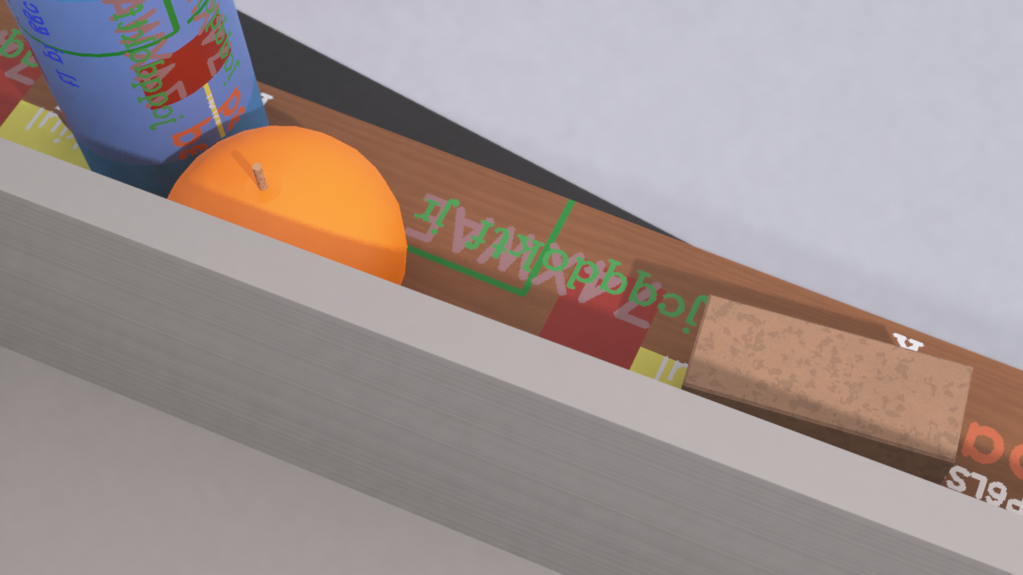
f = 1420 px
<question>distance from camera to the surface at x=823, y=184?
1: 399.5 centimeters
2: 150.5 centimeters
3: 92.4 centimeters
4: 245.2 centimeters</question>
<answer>2</answer>
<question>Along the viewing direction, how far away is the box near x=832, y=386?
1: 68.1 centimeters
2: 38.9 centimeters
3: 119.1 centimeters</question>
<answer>2</answer>
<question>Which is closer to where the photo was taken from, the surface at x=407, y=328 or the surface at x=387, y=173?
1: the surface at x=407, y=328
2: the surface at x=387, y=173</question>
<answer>1</answer>
